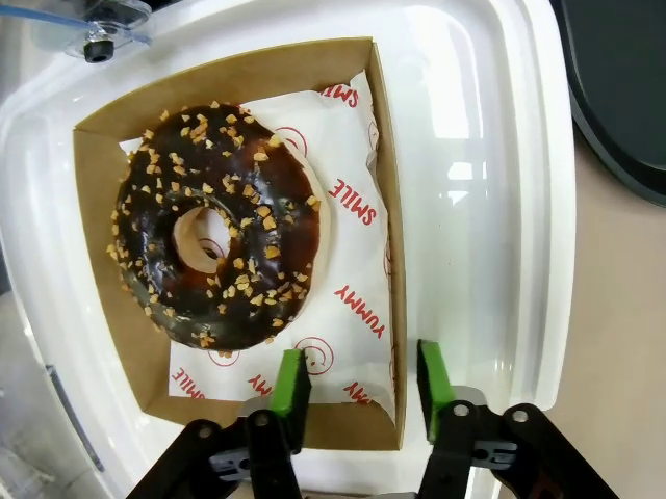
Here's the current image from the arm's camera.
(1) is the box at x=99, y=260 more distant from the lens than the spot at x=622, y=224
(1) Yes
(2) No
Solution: (1)
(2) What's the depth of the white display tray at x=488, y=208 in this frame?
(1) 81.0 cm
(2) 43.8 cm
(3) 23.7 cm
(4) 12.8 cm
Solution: (4)
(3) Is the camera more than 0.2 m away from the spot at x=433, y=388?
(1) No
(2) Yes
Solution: (1)
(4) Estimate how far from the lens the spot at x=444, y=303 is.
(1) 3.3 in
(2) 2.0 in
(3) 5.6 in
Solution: (3)
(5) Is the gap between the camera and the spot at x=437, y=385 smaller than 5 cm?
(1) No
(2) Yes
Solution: (1)
